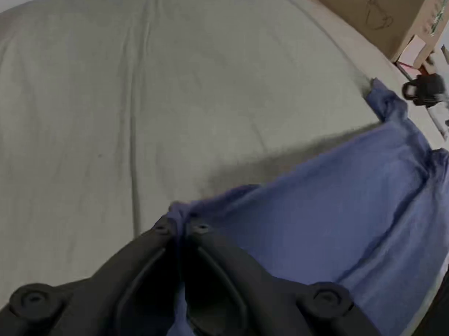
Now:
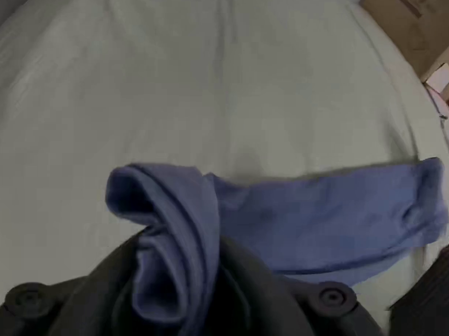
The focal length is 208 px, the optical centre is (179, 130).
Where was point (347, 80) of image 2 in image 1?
[318, 117]
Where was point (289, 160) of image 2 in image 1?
hidden
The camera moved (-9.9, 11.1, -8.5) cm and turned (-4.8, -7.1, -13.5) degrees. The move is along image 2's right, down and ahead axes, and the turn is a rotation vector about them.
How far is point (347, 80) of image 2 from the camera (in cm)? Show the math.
In image 1: (318, 117)
Lens distortion: too large to triangulate
Depth: about 32.0 cm
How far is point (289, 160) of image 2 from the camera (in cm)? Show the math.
In image 1: hidden, so can't triangulate
Depth: about 23.0 cm
